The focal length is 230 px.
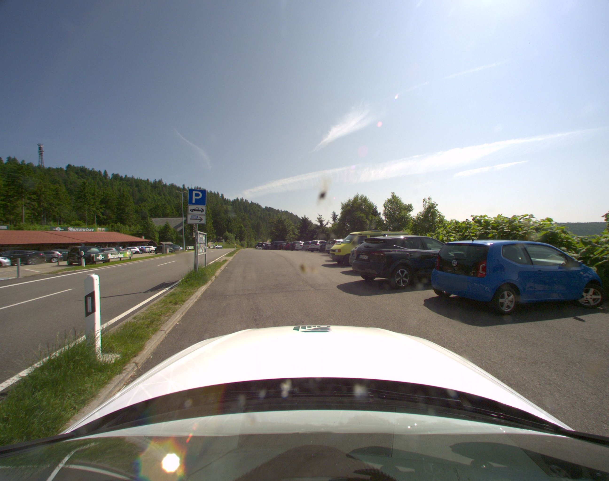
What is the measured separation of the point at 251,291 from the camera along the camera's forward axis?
6758 mm

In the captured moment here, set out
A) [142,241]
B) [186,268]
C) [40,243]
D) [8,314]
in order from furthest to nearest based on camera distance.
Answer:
1. [142,241]
2. [40,243]
3. [186,268]
4. [8,314]

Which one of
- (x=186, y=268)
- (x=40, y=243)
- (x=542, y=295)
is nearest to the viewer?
(x=542, y=295)

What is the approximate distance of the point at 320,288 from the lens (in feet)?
22.7

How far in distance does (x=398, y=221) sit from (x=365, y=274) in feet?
84.5

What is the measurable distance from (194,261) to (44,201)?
10482 centimetres

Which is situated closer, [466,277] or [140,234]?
[466,277]

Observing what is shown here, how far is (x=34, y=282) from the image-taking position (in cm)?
994

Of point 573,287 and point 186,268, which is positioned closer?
point 573,287

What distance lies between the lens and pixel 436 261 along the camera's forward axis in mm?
5768

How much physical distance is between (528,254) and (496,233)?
3937 millimetres

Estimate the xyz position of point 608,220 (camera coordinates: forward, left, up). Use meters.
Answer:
(9.69, -12.73, 0.80)

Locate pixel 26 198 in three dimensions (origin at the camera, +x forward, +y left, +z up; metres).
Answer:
(68.37, 84.82, 12.10)

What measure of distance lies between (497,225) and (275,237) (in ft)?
184

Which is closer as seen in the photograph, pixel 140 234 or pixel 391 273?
pixel 391 273

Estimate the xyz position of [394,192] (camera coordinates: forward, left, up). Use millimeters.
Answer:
(33659, -12674, 6785)

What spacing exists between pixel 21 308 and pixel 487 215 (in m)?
15.6

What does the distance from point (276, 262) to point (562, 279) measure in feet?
43.3

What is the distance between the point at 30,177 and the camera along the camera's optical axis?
6843cm

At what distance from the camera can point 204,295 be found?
6533 millimetres

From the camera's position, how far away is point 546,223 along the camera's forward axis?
7.90 m

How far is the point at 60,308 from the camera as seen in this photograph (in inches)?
216

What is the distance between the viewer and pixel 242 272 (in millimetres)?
10909
